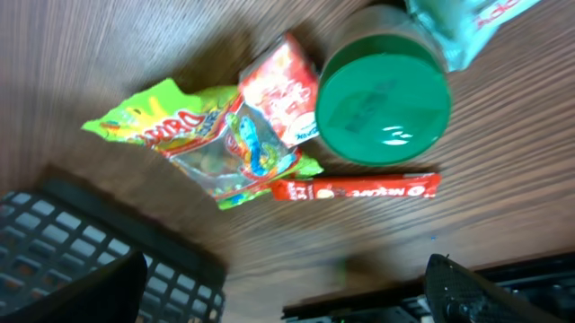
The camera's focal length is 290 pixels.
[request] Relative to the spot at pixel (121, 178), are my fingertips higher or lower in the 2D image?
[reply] lower
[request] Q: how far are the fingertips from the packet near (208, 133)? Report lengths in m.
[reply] 0.185 m
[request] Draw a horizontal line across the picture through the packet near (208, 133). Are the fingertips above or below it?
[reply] below
